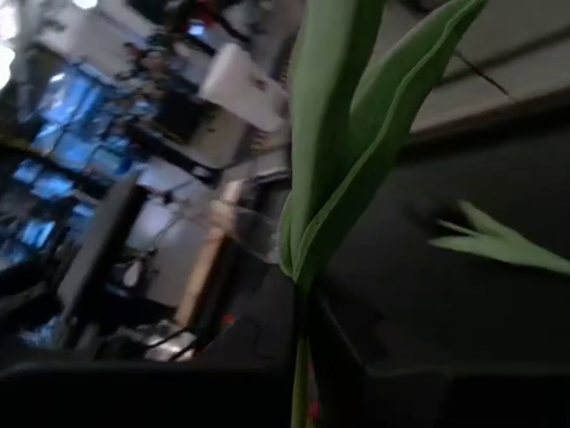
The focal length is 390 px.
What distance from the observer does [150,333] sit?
64.6 centimetres

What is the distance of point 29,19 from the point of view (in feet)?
12.853

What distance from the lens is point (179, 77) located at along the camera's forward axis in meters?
4.706

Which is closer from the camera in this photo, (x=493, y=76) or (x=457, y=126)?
(x=457, y=126)

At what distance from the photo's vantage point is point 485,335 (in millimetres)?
286

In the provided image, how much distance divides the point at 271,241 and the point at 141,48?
15.278 feet

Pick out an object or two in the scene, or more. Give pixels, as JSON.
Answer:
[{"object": "leaves", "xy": [358, 132]}]

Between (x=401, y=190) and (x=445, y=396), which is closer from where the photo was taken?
(x=445, y=396)

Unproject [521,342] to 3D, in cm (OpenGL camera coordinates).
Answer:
(16.0, -8.7, -26.6)

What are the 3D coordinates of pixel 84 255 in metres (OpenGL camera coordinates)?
(-0.603, -0.123, -1.122)

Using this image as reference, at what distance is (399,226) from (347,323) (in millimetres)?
345

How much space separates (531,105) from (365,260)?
20.6 centimetres

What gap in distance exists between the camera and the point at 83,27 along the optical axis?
164.11 inches

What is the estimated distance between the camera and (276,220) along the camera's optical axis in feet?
1.991

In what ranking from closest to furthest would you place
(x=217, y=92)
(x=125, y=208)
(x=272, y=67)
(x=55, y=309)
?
(x=55, y=309) < (x=125, y=208) < (x=217, y=92) < (x=272, y=67)

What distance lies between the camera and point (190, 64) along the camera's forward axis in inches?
185.60

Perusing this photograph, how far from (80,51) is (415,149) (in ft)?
15.828

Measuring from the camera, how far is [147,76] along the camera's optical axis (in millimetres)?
4549
